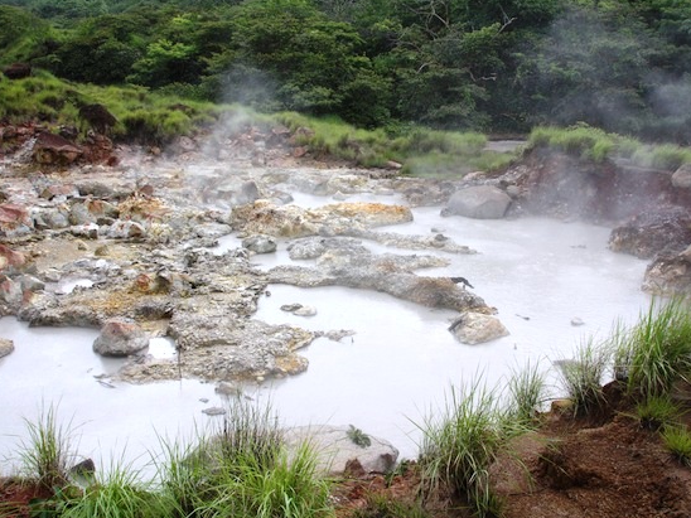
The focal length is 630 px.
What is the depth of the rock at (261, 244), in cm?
703.5
